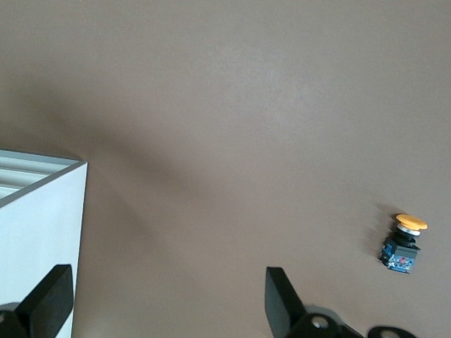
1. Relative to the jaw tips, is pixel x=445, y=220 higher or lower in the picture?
higher
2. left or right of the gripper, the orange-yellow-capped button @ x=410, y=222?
right
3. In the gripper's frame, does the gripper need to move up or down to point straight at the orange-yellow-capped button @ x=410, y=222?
down
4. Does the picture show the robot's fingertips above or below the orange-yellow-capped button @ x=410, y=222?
below
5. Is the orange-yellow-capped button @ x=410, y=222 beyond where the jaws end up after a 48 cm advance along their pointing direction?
no
